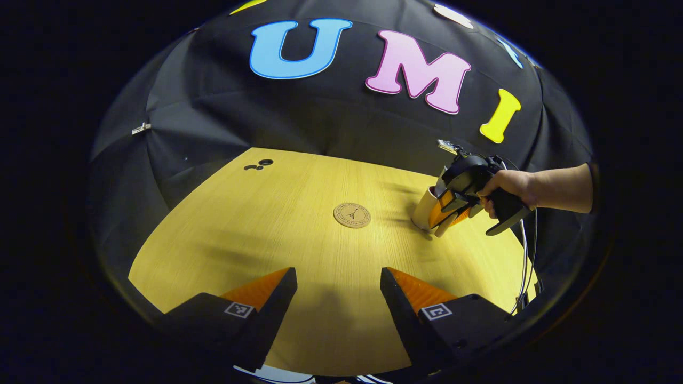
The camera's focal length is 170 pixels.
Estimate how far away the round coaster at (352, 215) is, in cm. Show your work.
Actual span ≈ 8.8 cm
Edge pixels: (334, 213), (370, 217)
Span in pixels = √((370 − 334)² + (217 − 213)²) = 36 px
Distance = focal length × actual span ÷ span in pixels = 170 × 8.8 ÷ 36 = 41.6 cm
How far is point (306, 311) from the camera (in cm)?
19.8
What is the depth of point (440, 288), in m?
0.248
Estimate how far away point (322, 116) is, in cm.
51.3
